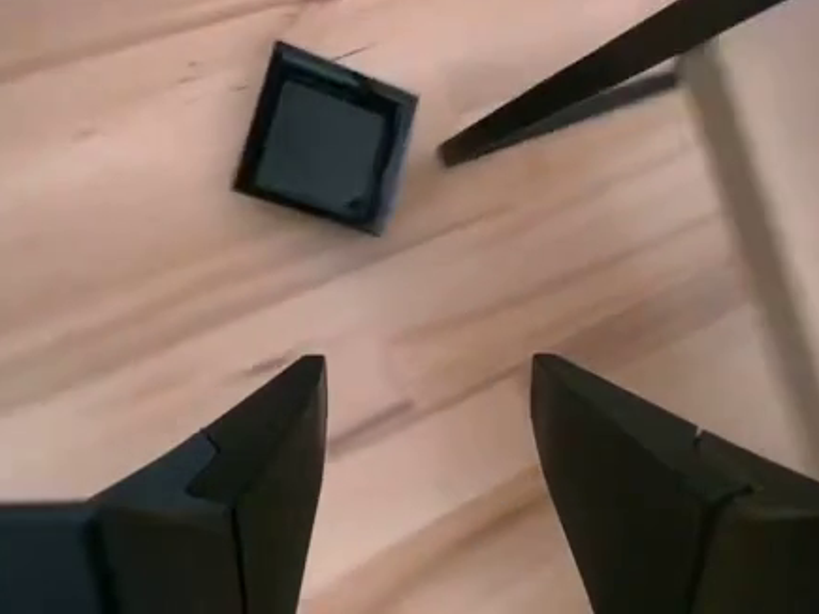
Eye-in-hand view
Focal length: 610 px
From the image, the width of the square plate is estimated at 0.062 m.
The picture puts the square plate at a depth of 0.251 m.
